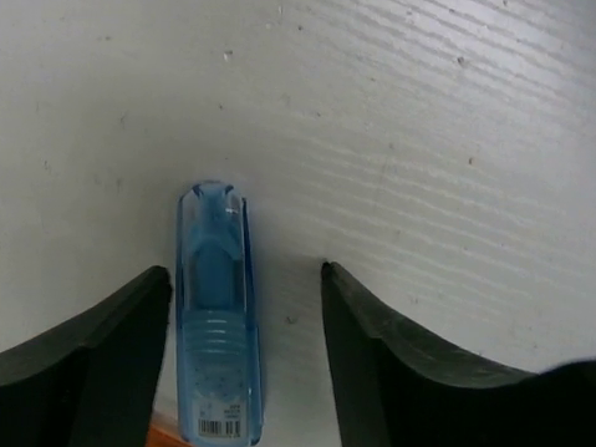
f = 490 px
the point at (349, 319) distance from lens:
0.102 m
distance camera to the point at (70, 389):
0.069 m
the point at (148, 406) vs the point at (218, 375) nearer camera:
the point at (148, 406)
